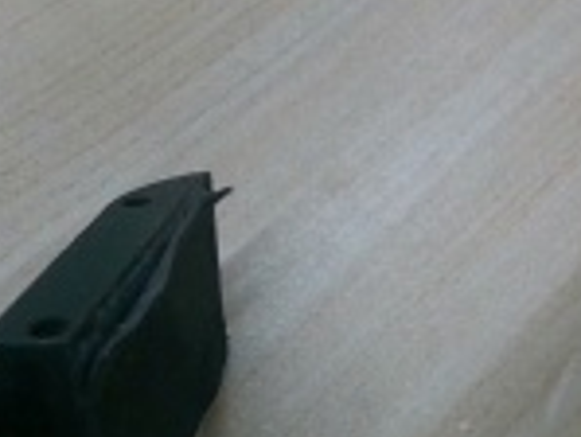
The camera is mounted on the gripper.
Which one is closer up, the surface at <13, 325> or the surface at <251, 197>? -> surface at <13, 325>
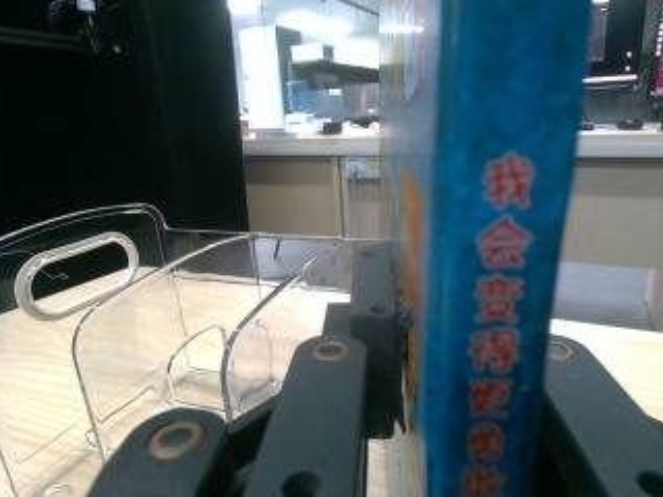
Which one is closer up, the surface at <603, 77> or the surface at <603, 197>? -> surface at <603, 197>
